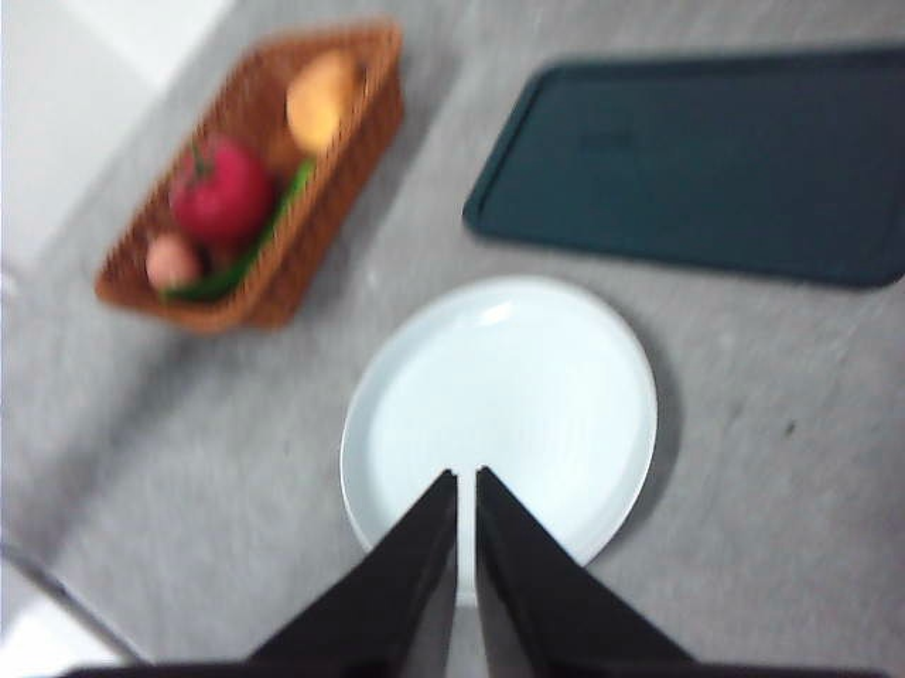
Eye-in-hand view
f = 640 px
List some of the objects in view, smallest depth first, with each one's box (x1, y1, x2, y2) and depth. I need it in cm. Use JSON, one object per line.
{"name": "dark green tray", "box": [464, 47, 905, 285], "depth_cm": 36.0}
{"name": "white plate", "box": [341, 277, 656, 605], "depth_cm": 36.5}
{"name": "green vegetable", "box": [160, 160, 314, 302], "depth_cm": 48.2}
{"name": "yellow fruit", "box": [287, 51, 361, 155], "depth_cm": 51.2}
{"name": "brown wicker basket", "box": [95, 20, 403, 333], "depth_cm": 59.5}

